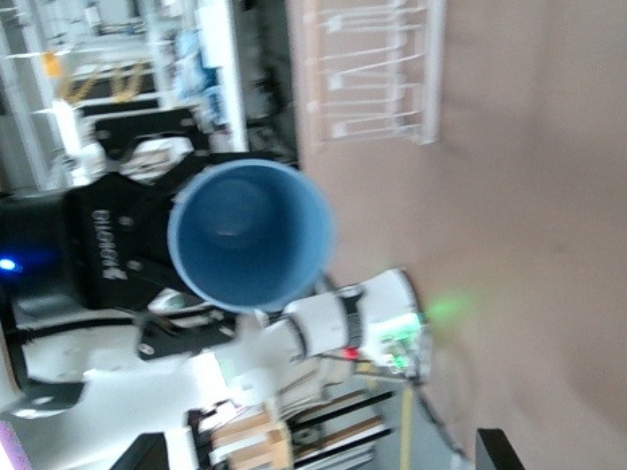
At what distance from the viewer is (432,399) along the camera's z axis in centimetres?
106.0

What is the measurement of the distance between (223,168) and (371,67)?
0.84m

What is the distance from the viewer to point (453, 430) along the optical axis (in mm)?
997

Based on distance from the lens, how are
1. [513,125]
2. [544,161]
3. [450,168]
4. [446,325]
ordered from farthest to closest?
[446,325] > [450,168] > [513,125] > [544,161]

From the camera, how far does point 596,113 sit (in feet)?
1.74

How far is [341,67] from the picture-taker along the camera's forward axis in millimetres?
1104

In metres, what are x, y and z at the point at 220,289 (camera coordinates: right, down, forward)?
(-0.039, 0.024, 0.228)

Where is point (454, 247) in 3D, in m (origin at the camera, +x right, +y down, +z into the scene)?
(0.240, 0.022, 0.866)

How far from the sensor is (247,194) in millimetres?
255

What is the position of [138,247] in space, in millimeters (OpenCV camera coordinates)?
(-83, 6, 255)

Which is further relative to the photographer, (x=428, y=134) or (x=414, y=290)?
(x=414, y=290)

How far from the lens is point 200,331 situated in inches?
10.62

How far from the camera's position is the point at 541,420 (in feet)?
2.35

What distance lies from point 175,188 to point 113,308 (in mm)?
65

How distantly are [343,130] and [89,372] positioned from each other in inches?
35.26

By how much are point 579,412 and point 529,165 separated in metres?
0.33

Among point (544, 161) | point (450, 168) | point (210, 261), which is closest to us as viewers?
point (210, 261)

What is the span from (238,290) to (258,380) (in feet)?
2.34

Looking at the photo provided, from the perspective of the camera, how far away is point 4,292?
24.4 centimetres

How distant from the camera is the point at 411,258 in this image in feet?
3.38

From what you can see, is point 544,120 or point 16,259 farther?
point 544,120

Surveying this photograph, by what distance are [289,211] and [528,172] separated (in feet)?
1.62

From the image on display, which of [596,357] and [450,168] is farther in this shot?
[450,168]
